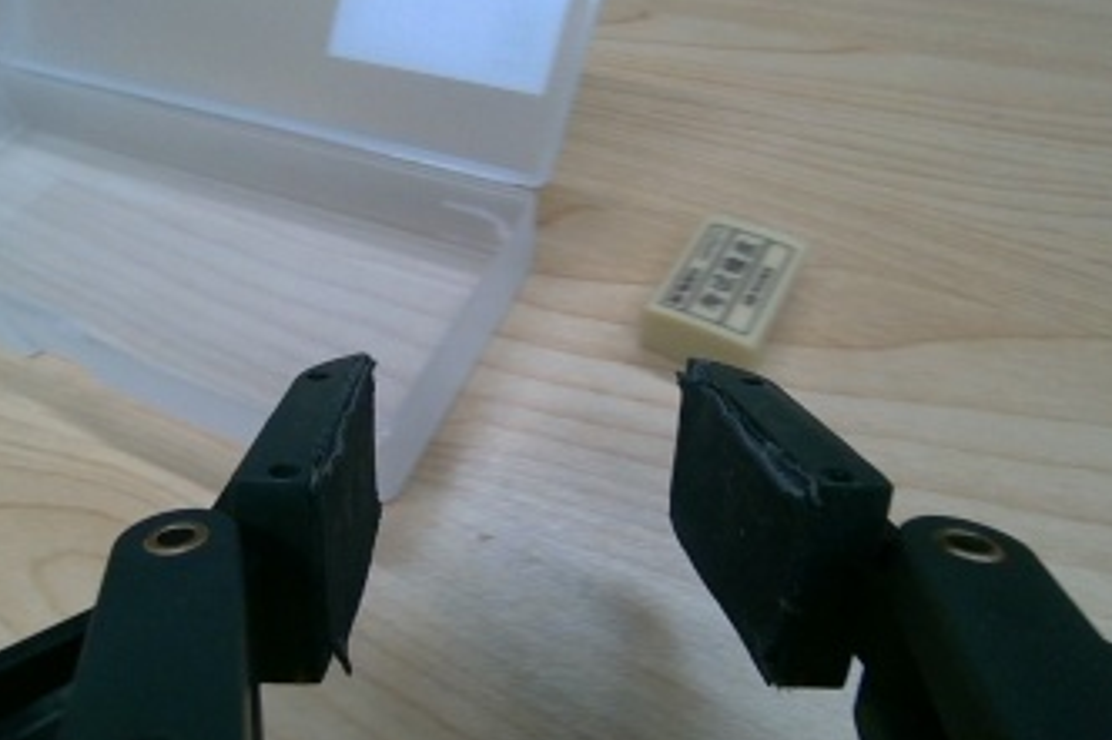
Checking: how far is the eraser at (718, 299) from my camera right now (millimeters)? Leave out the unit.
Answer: 142
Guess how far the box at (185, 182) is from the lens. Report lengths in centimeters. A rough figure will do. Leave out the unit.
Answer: 20
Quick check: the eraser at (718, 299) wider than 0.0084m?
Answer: Yes.
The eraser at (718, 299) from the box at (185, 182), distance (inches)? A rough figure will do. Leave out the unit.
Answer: 6
